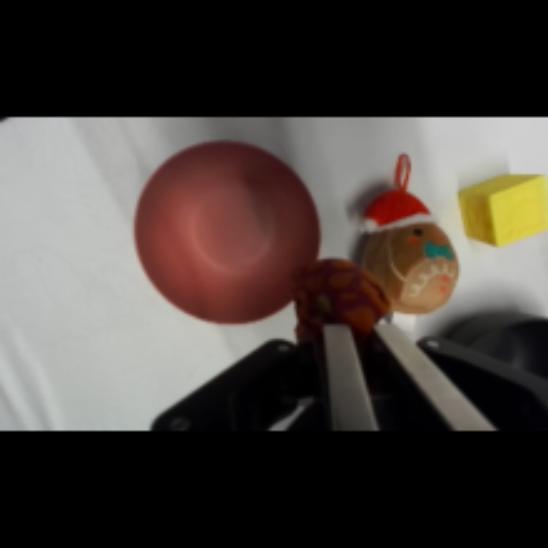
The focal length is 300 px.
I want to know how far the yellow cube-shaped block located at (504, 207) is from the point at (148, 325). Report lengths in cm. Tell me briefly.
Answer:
Roughly 41.1 centimeters in a straight line.
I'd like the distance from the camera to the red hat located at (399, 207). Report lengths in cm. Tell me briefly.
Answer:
29.5 centimeters.
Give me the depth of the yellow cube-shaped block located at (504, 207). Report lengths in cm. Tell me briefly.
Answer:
Close to 29.6 centimeters.
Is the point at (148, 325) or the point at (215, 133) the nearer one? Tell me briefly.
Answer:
The point at (215, 133).
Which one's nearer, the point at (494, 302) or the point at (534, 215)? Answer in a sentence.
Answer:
The point at (534, 215) is in front.
